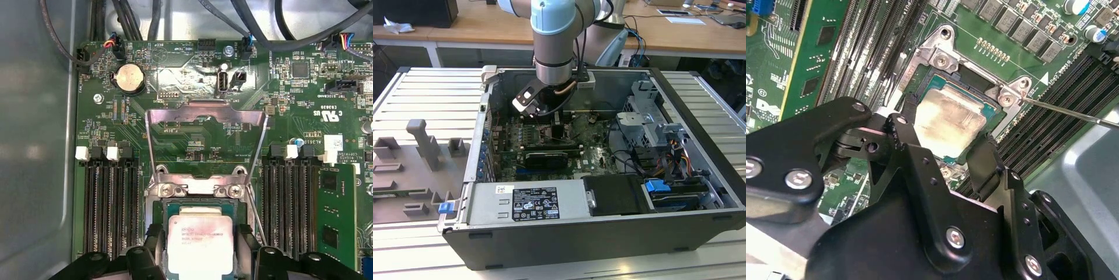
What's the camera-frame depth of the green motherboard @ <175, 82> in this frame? 16.8 cm.
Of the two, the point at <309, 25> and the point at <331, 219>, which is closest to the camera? The point at <331, 219>.
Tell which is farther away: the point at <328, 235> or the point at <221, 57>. The point at <221, 57>.
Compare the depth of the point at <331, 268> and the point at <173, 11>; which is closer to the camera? The point at <331, 268>.
